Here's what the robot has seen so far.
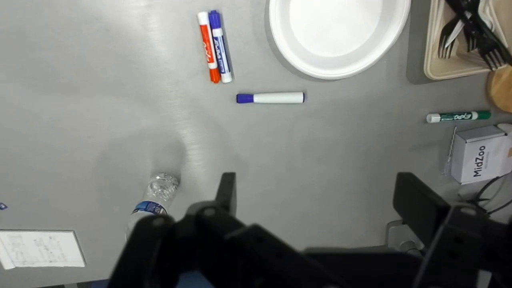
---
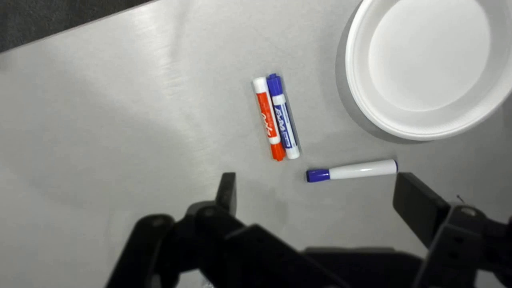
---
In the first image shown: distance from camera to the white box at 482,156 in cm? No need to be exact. Approximately 61 centimeters
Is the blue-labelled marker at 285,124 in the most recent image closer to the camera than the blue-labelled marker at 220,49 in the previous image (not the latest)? Yes
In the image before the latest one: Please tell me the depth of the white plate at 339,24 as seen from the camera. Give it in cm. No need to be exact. Approximately 50 centimeters
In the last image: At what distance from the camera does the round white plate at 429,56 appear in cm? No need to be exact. Approximately 38 centimeters
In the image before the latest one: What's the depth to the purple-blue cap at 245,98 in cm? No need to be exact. Approximately 55 centimeters
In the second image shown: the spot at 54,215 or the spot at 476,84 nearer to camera The spot at 476,84
